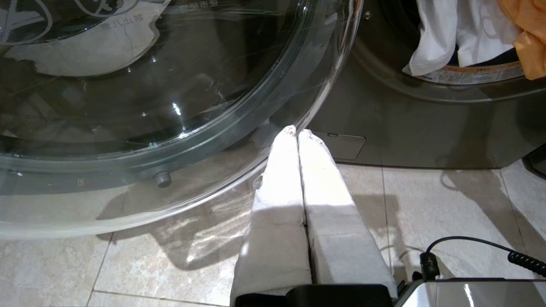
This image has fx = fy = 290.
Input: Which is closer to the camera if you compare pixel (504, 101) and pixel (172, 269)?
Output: Pixel (504, 101)
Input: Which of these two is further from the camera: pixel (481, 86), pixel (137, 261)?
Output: Pixel (137, 261)
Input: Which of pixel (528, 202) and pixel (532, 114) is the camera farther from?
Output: Pixel (528, 202)
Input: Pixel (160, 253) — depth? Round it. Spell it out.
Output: Twenty-seven inches
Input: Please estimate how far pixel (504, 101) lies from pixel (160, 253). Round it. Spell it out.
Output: Thirty-one inches
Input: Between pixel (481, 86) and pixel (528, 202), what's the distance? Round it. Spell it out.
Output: Seventeen inches
